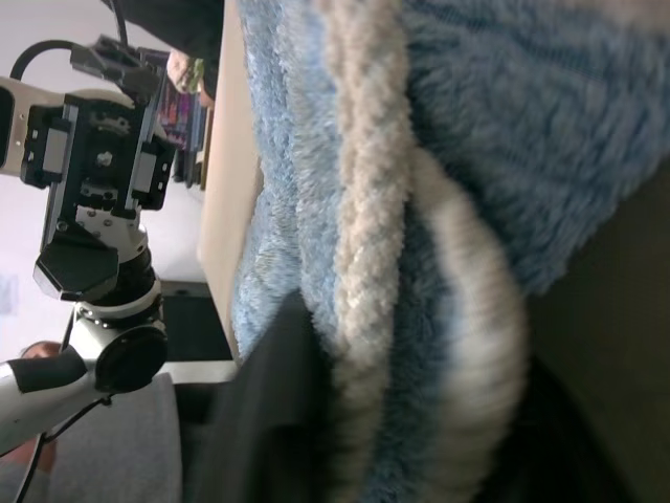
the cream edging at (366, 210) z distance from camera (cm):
6
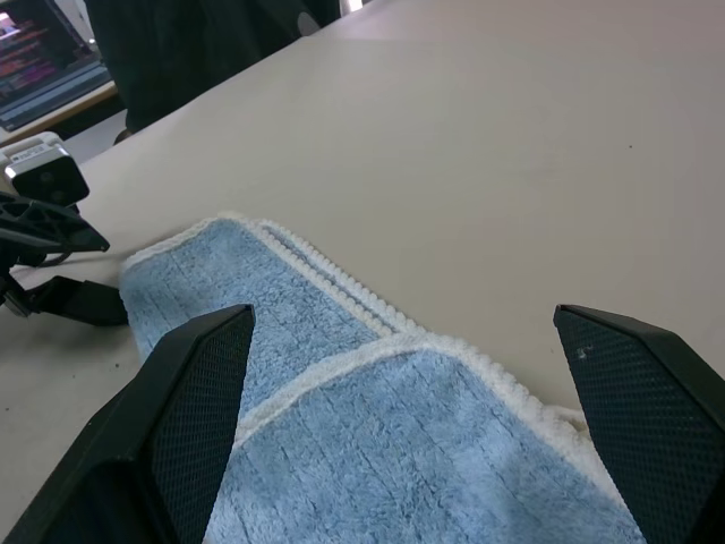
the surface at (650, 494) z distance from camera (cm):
7
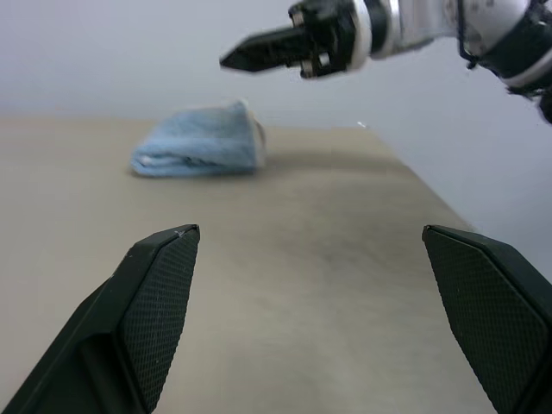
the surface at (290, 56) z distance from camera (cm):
30
